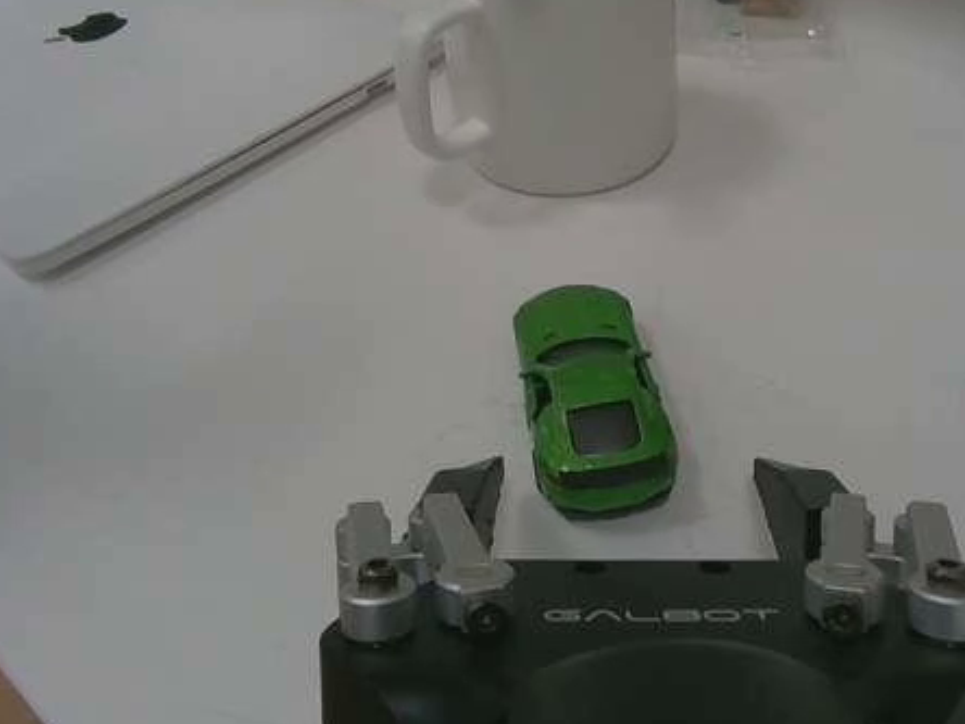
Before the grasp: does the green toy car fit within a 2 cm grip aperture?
no
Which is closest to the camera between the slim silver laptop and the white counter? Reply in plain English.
The white counter is nearer the lens.
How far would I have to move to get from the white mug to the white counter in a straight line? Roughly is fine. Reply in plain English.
Just about 16 cm.
